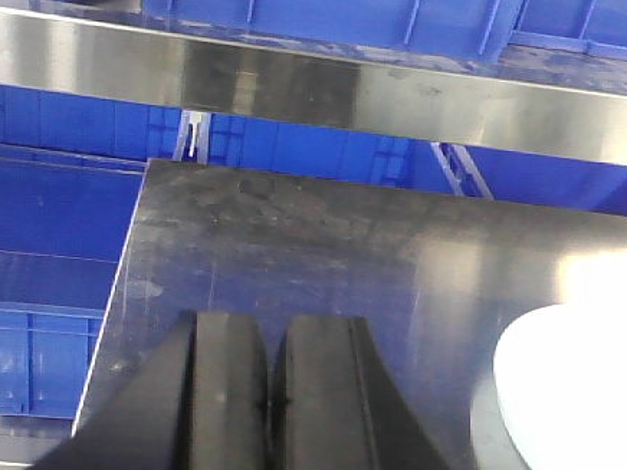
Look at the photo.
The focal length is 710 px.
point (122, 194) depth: 41 inches.
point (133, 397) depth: 4 inches.
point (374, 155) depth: 50 inches.
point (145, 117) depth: 51 inches.
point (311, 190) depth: 22 inches.
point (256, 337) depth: 4 inches.
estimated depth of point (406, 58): 23 inches.
